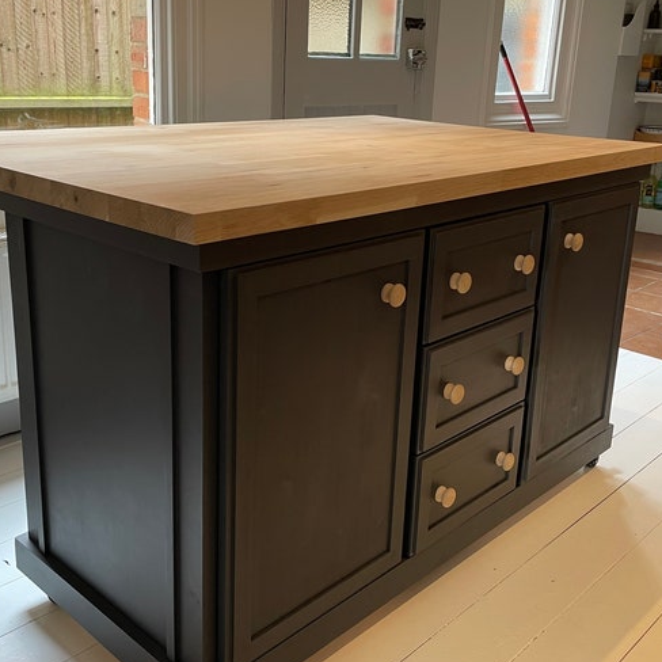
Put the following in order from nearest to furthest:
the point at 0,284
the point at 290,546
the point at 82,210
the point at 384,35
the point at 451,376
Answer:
1. the point at 82,210
2. the point at 290,546
3. the point at 451,376
4. the point at 0,284
5. the point at 384,35

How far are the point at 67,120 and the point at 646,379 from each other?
215 centimetres

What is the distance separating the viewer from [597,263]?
6.16 ft

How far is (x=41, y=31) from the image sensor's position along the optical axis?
2.17 meters

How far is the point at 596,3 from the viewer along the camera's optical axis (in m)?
4.43

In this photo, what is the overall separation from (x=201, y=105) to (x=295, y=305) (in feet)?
4.85

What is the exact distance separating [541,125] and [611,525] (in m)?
2.85

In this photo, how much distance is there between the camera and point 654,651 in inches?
61.0

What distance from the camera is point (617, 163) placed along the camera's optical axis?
172 centimetres

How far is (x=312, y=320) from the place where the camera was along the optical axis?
119 cm

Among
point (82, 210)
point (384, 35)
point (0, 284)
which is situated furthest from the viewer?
point (384, 35)

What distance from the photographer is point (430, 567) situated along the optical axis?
5.42ft

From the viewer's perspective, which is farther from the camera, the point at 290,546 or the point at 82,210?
the point at 290,546

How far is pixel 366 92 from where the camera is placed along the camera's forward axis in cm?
304

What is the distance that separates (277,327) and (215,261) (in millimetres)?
167

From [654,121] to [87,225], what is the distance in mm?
5016

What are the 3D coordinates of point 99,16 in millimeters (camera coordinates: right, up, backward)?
(-684, 929, -2294)

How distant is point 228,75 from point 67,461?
150cm

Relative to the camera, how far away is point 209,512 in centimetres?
116

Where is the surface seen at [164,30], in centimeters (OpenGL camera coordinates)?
(-49, 89, -230)

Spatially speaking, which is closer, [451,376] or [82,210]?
[82,210]

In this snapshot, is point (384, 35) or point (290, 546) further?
point (384, 35)

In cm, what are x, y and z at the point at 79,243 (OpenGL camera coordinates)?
(-40, 14, -124)
